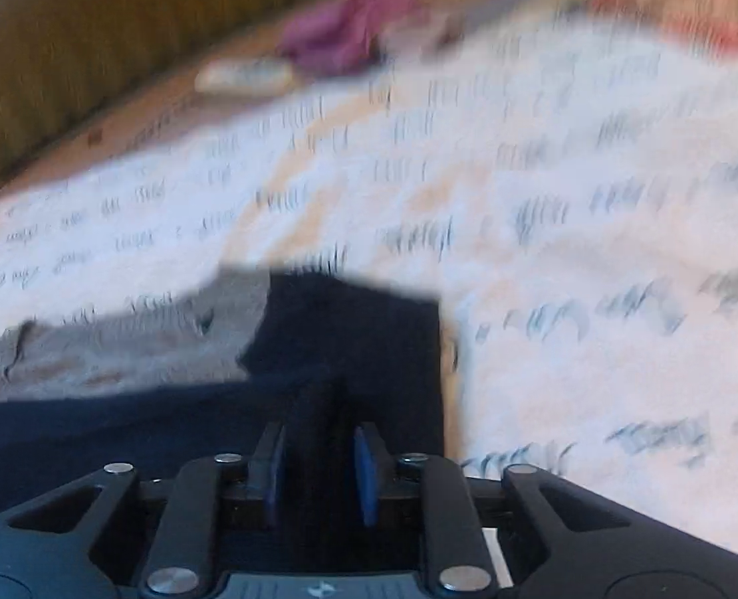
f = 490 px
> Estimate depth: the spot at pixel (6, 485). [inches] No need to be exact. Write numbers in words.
Seven inches.
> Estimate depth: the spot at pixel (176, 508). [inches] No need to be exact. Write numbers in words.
Three inches.
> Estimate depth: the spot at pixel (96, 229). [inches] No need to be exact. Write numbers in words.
Fifteen inches.
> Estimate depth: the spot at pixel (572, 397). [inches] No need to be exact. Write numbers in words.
Seven inches.
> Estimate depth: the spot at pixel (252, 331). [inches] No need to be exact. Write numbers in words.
Ten inches.
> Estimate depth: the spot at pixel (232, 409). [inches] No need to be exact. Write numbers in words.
Seven inches.
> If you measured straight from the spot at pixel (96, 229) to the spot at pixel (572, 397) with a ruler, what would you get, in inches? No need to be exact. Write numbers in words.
Fifteen inches.
